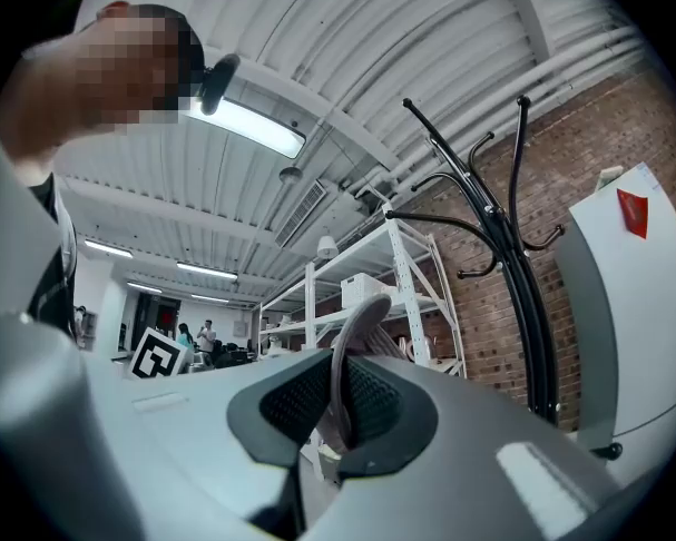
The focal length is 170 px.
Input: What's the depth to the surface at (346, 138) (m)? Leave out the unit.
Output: 1.29
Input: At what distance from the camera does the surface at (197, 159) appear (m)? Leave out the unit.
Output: 1.22
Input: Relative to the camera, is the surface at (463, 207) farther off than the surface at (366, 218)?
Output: no
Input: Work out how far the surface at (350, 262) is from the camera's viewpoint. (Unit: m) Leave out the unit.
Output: 1.29
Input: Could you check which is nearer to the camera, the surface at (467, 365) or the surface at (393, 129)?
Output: surface at (467, 365)
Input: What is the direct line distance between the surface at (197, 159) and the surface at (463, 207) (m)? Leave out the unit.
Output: 2.52
